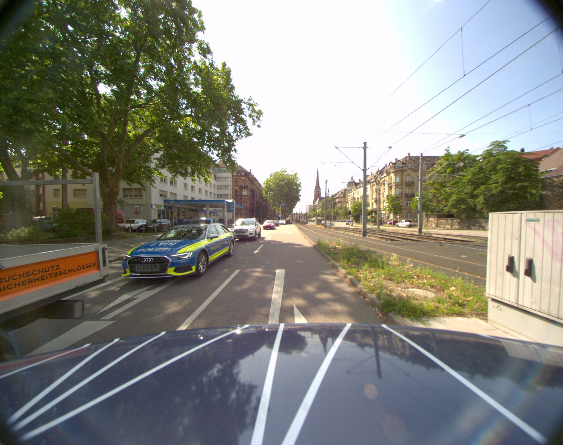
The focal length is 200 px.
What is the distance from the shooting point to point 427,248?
9.87m

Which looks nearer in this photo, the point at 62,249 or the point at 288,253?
the point at 288,253

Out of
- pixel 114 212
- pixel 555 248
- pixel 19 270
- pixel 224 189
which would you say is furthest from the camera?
pixel 224 189

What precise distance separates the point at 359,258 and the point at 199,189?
50548 mm

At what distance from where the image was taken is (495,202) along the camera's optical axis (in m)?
25.5

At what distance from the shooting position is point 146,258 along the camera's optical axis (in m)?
4.72

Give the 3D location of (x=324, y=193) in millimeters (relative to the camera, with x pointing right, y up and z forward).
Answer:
(6388, 4807, 30420)

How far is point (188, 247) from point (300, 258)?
4367 mm

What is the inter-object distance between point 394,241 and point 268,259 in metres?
10.1

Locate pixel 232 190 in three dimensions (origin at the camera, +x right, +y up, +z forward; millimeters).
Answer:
(-16443, 11388, 64839)

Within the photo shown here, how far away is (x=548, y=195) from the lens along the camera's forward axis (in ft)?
83.0

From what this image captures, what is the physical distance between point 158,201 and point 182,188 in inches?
339

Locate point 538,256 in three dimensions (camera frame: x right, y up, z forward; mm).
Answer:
(2593, -321, 2002)

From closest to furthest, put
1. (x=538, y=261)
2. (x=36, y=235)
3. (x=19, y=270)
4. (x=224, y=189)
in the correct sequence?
(x=538, y=261), (x=19, y=270), (x=36, y=235), (x=224, y=189)

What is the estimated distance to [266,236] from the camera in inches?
763

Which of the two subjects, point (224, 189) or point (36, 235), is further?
point (224, 189)

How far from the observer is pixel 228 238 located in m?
8.11

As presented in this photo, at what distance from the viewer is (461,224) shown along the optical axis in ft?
101

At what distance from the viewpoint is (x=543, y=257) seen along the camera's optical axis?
1974 mm

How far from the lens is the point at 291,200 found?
70.9m

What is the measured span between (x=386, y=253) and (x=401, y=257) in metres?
0.97

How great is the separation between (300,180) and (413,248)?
230 feet

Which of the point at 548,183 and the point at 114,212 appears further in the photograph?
the point at 548,183
